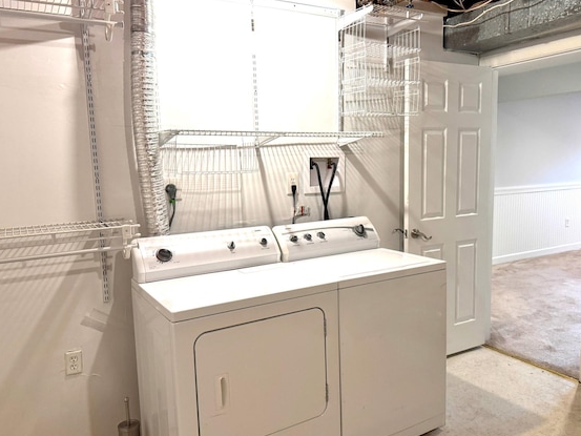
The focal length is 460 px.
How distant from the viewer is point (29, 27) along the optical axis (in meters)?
1.98

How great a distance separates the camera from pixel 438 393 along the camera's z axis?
7.41 ft

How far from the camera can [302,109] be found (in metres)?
2.60

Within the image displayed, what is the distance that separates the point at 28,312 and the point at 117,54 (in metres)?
1.21

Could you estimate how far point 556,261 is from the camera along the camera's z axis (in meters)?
5.81

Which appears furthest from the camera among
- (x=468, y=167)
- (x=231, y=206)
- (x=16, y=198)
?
(x=468, y=167)

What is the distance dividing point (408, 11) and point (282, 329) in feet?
6.41

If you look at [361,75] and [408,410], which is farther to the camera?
[361,75]

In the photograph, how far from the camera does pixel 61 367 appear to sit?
2.12m

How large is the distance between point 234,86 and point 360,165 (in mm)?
908

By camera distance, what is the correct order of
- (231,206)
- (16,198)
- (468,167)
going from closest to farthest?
(16,198)
(231,206)
(468,167)

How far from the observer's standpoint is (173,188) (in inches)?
90.0

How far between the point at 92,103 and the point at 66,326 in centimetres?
101

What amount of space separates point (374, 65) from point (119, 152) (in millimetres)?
1574

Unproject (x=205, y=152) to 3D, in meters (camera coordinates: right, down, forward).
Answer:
(-0.43, -0.33, 2.37)

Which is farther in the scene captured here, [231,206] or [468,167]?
[468,167]

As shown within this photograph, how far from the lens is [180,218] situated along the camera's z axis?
2.34 m

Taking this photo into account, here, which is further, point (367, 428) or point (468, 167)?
point (468, 167)

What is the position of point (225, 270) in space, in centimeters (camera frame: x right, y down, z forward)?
(-31, 25, 219)

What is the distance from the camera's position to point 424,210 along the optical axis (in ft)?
9.71

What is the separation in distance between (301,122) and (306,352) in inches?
51.7

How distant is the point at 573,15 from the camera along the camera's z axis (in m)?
2.31

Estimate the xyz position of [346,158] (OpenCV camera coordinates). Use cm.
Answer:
(34, -36, 278)
